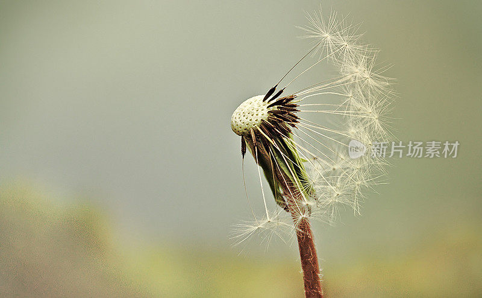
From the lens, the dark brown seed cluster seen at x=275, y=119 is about 11 cm away.
